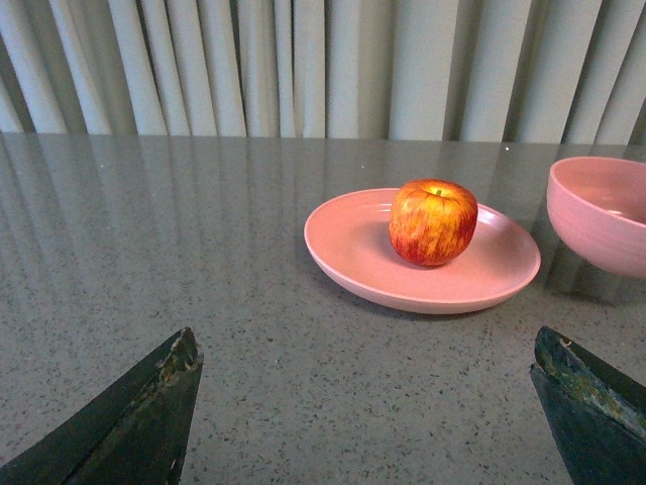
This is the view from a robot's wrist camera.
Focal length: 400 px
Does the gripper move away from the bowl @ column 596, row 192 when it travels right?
nope
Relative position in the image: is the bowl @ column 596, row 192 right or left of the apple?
right
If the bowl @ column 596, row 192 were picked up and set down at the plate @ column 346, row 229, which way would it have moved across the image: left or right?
left
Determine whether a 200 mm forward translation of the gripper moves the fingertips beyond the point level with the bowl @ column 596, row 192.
nope
